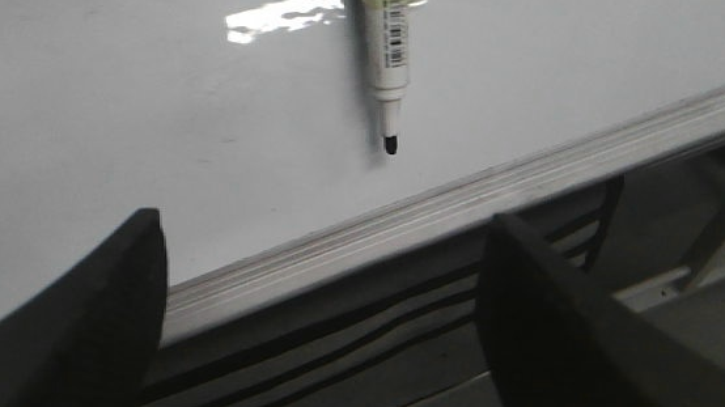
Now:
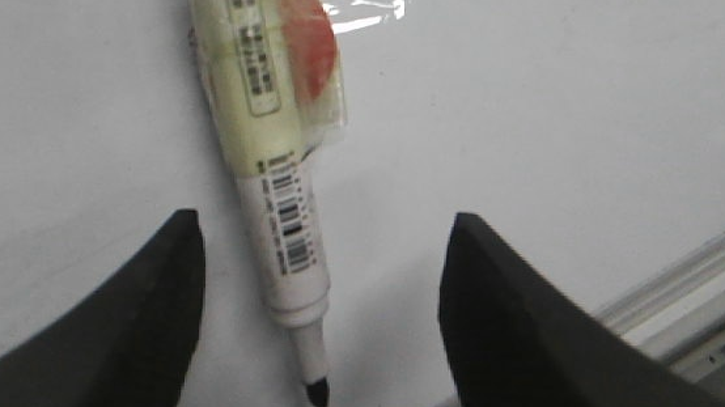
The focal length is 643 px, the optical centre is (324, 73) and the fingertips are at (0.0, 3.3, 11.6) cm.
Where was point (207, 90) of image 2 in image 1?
out of view
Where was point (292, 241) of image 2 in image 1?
[394, 49]
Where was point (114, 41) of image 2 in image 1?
out of view
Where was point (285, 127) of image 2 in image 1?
out of view
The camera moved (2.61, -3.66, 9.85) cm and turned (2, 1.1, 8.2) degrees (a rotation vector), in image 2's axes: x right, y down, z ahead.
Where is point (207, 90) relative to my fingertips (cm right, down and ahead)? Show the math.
Match in image 1: out of view, so can't triangulate
Depth by eye ≈ 12.8 cm
Right of the camera = (x - centre x) · depth / focal length = (207 - 324) · 12.8 / 643 = -2.3 cm
Down from the camera = (y - centre y) · depth / focal length = (90 - 73) · 12.8 / 643 = 0.3 cm
From the fingertips = (right, down, depth) - fingertips = (-2.3, 0.3, 12.8) - (0.0, 3.3, 11.6) = (-2.3, -3.0, 1.2) cm
Between the fingers? no
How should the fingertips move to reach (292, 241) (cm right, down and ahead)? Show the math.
Match in image 1: (394, 49)
Lens distortion: small
Without the rotation = (394, 49) rotated by (-2, -1.1, -8.2) degrees = (379, 63)
Shift in y = 63 - 241 = -178 px
Pixels from centre = 63 - 73 = -10 px
Depth = (focal length · move down - pixels from centre · move ahead) / shift = (643 · (-3.66) - (-10) · 9.85) / (-178) = (-2353.38 - (-98.5)) / (-178) = -2254.88 / (-178) = 12.7 cm
Right of the camera = (x - centre x) · depth / focal length = (292 - 324) · 12.7 / 643 = -0.6 cm
Down from the camera = (y - centre y) · depth / focal length = (241 - 73) · 12.7 / 643 = 3.3 cm
From the fingertips = (right, down, depth) - fingertips = (-0.6, 3.3, 12.7) - (0.0, 3.3, 11.6) = (-0.6, 0.0, 1.1) cm
Between the fingers? maybe
